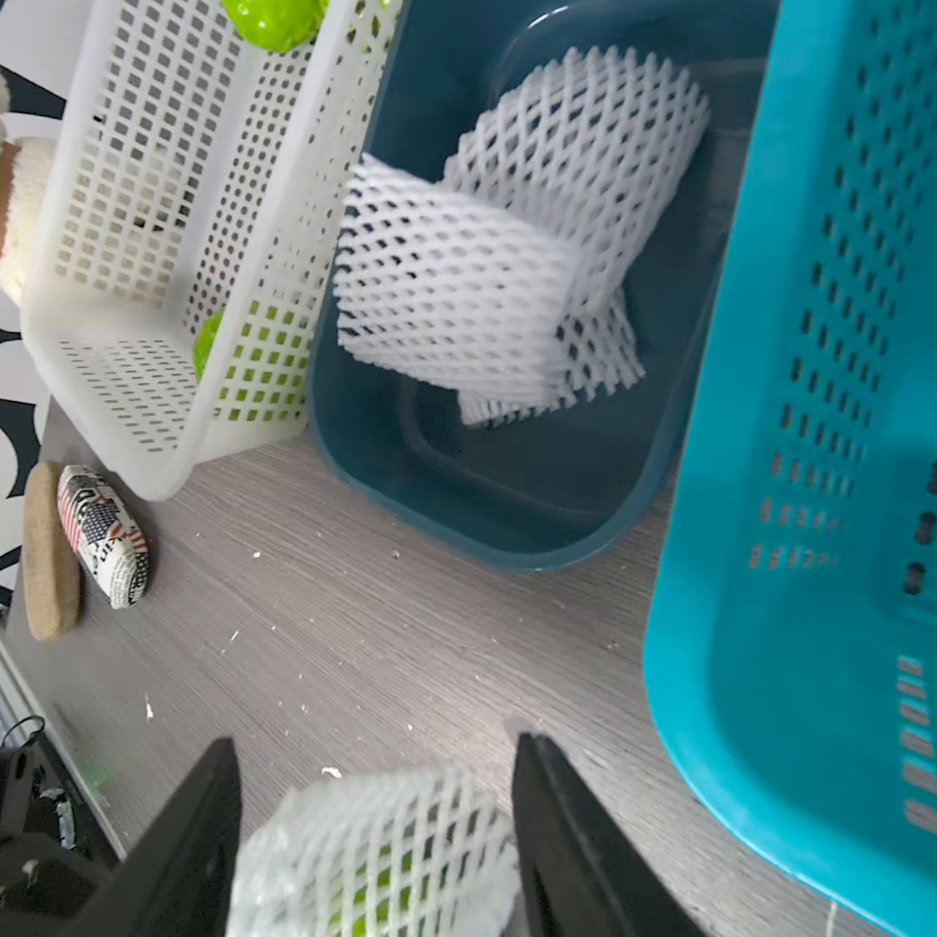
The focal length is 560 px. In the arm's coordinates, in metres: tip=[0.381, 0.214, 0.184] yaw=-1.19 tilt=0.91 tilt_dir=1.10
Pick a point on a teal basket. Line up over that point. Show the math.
Teal basket: pixel (929, 640)
Where the gripper would land: (667, 643)
Gap right in the picture ≈ 0.076 m
Gap up in the picture ≈ 0.009 m
Picture right, in the arm's axes = (cos(yaw), sin(yaw)) = (cos(-1.19), sin(-1.19)) = (0.372, -0.928)
Picture up, in the arm's axes = (-sin(yaw), cos(yaw)) = (0.928, 0.372)
Move = gap right × picture right + gap up × picture up = 0.076 × (0.372, -0.928) + 0.009 × (0.928, 0.372) = (0.037, -0.067) m
New position = tip + move = (0.381, 0.214) + (0.037, -0.067) = (0.418, 0.147) m
Distance to move = √(0.037² + (-0.067)²) = 0.077 m
Lined up before moving (within 0.02 m)? 0.077 ≥ 0.02, so no
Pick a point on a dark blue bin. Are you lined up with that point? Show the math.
Dark blue bin: pixel (526, 492)
Where the gripper would land: (667, 643)
Gap right in the picture ≈ -0.056 m
Gap up in the picture ≈ 0.058 m
Picture right, in the arm's axes = (cos(yaw), sin(yaw)) = (cos(-1.19), sin(-1.19)) = (0.372, -0.928)
Picture up, in the arm's axes = (-sin(yaw), cos(yaw)) = (0.928, 0.372)
Move = gap right × picture right + gap up × picture up = -0.056 × (0.372, -0.928) + 0.058 × (0.928, 0.372) = (0.033, 0.074) m
New position = tip + move = (0.381, 0.214) + (0.033, 0.074) = (0.414, 0.288) m
Distance to move = √(0.033² + 0.074²) = 0.081 m
Lined up (within 0.02 m)? 0.081 ≥ 0.02, so no
